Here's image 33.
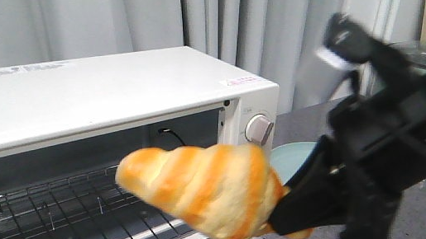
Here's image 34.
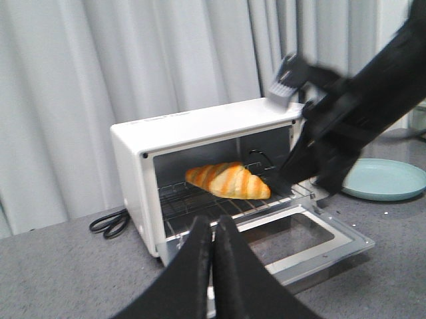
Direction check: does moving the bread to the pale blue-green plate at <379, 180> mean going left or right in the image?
Right.
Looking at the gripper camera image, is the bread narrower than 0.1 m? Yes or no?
Yes.
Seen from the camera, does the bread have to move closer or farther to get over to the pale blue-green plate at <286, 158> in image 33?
Farther.
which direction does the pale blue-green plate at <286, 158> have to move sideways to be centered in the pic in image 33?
Left.
